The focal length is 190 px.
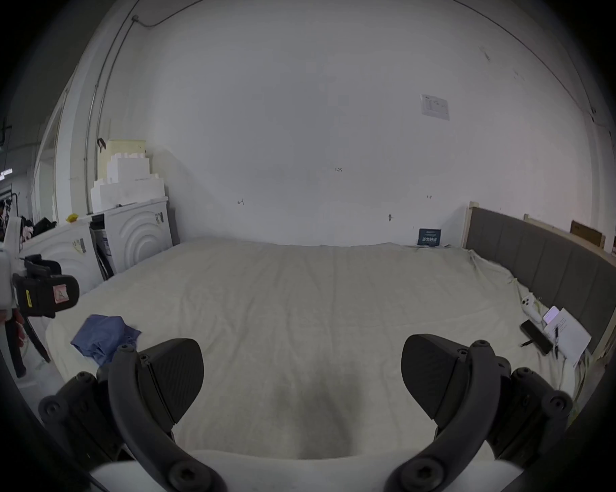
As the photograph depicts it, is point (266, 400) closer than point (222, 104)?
Yes

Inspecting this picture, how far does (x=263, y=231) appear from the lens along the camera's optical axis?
126.2 centimetres

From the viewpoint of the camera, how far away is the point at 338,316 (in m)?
0.52

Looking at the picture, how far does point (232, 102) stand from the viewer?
99.6cm

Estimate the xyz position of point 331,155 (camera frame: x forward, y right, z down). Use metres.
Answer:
(1.069, 0.140, -0.547)

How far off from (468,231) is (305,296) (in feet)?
3.90

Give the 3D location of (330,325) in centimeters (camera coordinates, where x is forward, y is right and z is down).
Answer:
(49.0, 6.1, 21.7)

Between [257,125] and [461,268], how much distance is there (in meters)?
1.43

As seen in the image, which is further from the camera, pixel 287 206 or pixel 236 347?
pixel 287 206

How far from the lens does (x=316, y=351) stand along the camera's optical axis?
407mm

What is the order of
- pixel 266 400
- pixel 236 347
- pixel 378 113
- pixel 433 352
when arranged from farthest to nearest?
pixel 378 113 → pixel 236 347 → pixel 266 400 → pixel 433 352

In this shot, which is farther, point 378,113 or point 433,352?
point 378,113

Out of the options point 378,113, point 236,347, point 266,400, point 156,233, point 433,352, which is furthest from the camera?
point 156,233

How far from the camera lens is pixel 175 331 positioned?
0.42 metres

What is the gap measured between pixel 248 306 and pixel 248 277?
0.657 feet

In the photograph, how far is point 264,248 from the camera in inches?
42.78

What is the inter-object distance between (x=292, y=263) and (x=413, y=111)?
1.20 m

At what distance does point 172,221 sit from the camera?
52.81 inches

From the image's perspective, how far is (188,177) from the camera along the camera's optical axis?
120.6 cm

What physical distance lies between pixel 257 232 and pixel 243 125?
738 millimetres

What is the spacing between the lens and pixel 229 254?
980 millimetres

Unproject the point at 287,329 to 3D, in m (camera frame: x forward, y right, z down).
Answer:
(0.476, -0.055, 0.221)

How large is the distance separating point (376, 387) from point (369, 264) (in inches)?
24.34
